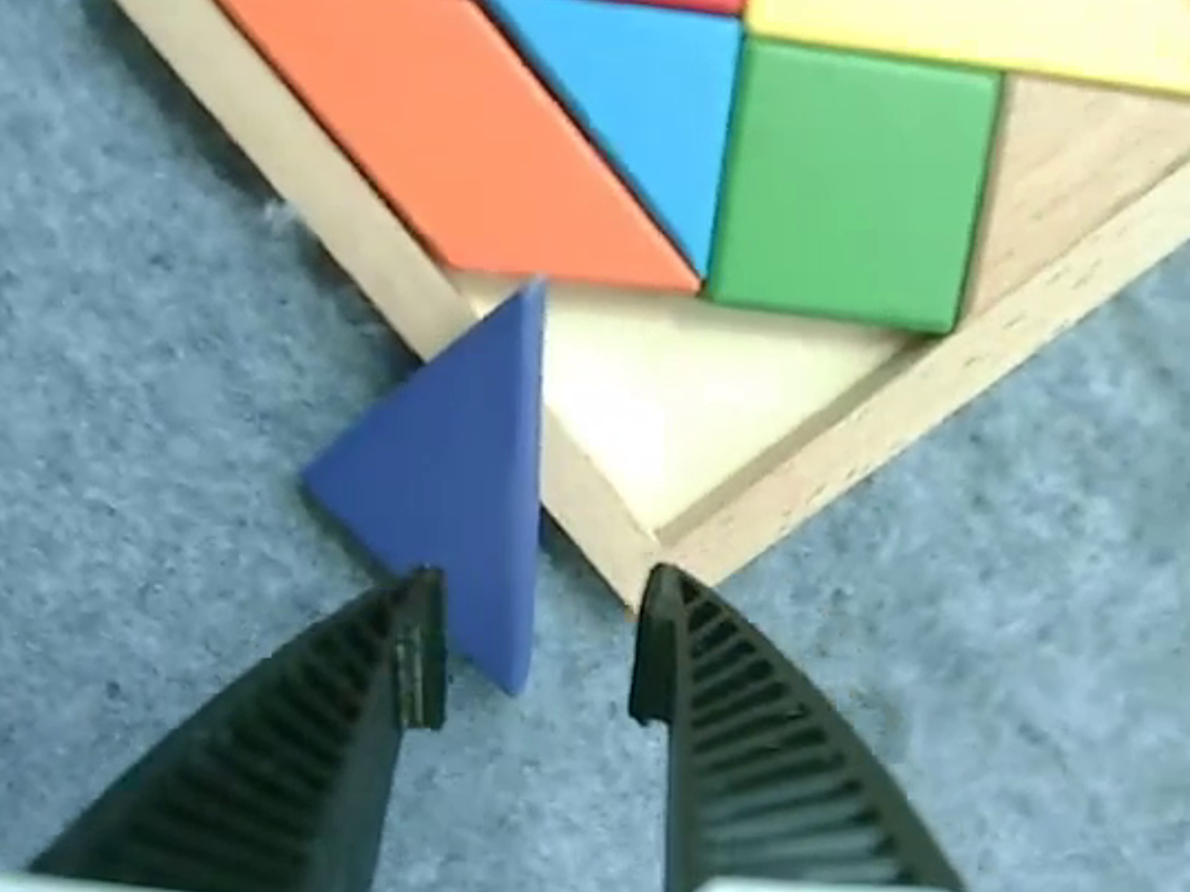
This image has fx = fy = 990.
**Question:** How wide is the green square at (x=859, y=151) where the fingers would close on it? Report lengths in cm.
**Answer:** 3.4 centimetres.

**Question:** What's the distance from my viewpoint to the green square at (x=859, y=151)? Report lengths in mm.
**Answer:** 133 millimetres.

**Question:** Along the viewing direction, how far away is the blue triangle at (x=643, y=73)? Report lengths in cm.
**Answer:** 13.0 centimetres.

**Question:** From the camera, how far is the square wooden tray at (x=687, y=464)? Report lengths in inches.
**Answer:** 5.9 inches.

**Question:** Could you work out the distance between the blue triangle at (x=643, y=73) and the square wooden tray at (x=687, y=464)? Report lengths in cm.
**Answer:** 5.6 centimetres.

